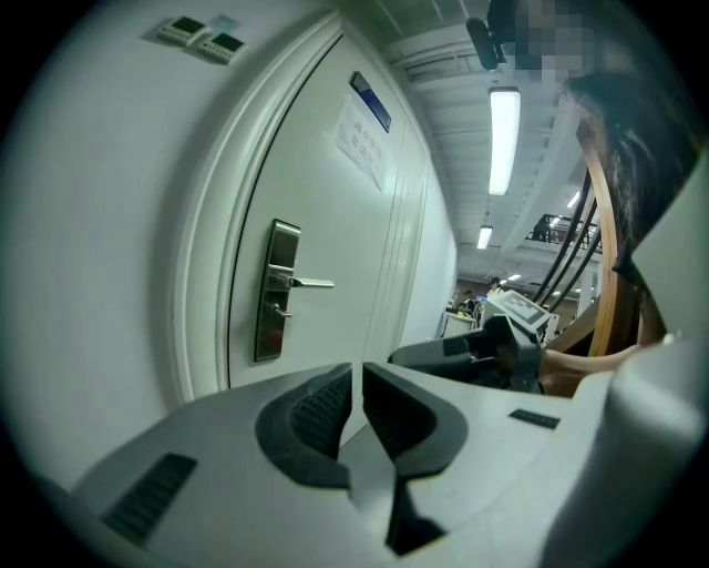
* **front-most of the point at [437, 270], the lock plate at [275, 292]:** The lock plate at [275, 292]
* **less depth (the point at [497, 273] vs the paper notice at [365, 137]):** The paper notice at [365, 137]
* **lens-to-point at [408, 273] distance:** 976 mm
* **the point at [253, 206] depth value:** 283 mm
